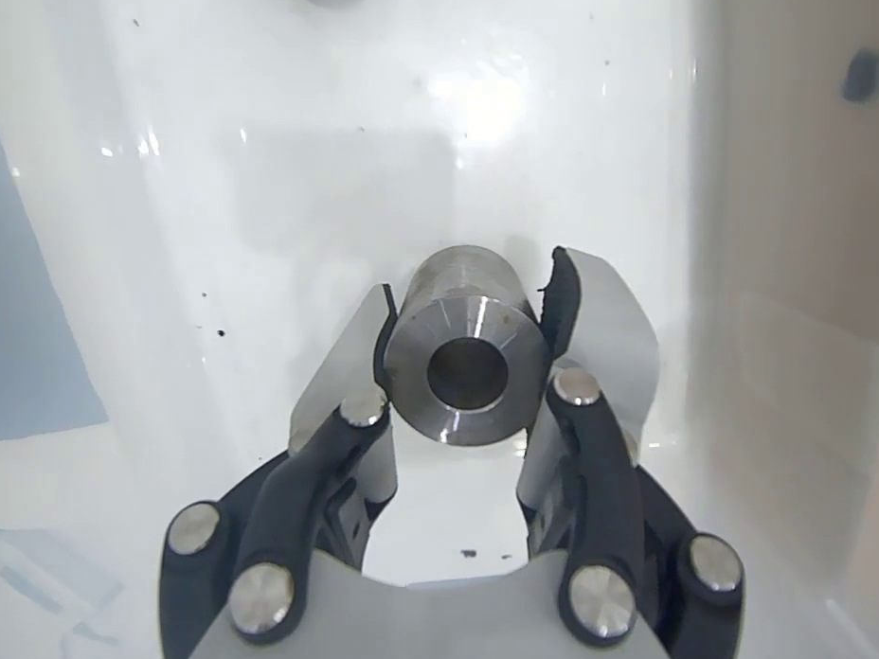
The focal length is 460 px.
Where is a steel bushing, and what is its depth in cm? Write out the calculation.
Pixel: (462, 365)
Opposite edges: (386, 345), (546, 345)
Size in pixels = 546 - 386 = 160 px
True size ≈ 3.5 cm
Distance from the camera = focal length * true size / size in pixels = 460 * 3.5 / 160 = 10.1 cm
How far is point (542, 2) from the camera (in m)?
0.126
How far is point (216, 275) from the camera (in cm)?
15.1
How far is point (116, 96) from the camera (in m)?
0.134
